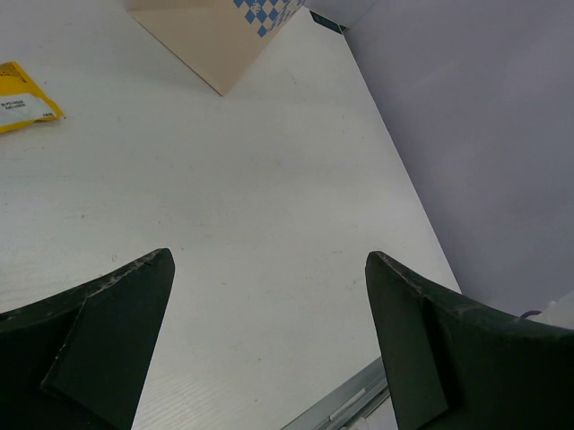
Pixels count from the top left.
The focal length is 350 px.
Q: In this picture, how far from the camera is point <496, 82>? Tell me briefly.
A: The depth of point <496, 82> is 694 millimeters.
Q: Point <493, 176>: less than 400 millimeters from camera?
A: No.
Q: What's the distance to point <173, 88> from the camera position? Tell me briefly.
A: The camera is separated from point <173, 88> by 431 millimeters.
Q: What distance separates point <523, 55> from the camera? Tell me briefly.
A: Judging by eye, point <523, 55> is 660 millimeters from the camera.
